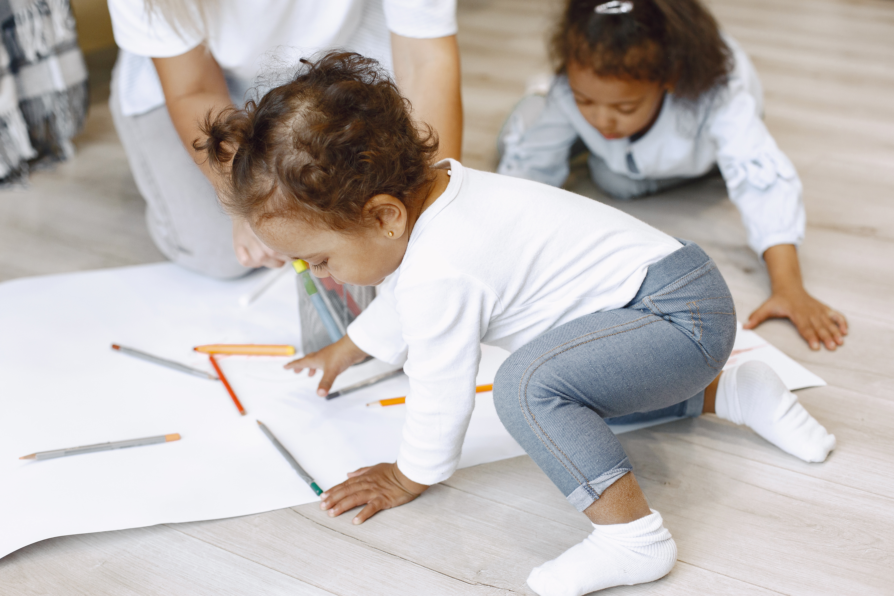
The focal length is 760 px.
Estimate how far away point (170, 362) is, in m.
0.97
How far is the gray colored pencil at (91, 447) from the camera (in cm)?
83.6
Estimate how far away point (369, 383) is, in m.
0.94
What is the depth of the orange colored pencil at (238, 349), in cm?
98.5
